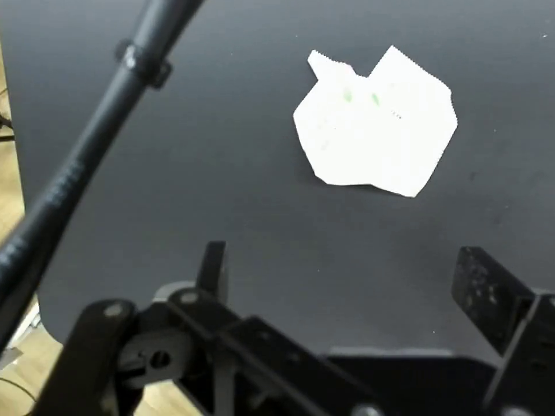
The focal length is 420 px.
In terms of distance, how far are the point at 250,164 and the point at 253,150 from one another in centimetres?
1.7

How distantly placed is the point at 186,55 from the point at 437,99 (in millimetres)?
273

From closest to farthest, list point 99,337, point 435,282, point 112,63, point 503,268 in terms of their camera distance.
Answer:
point 99,337, point 503,268, point 112,63, point 435,282

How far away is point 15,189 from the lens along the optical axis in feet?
5.34

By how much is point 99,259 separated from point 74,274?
50 millimetres

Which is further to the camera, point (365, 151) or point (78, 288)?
point (78, 288)

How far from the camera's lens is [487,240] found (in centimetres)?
50.1

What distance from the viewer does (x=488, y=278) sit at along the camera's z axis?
141 millimetres

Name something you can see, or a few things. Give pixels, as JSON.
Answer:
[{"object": "black cable", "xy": [66, 179]}]

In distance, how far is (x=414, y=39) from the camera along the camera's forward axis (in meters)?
0.43

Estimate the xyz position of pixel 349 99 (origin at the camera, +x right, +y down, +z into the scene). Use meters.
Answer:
(0.077, -0.117, 0.459)

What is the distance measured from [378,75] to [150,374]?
0.41 metres

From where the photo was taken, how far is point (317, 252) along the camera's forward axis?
1.749ft

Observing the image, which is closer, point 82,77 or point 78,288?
point 82,77

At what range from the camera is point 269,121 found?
18.85 inches

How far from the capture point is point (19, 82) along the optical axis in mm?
495

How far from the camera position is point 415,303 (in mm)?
542

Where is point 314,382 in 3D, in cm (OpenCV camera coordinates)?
(0.7, 3.2, 7.7)
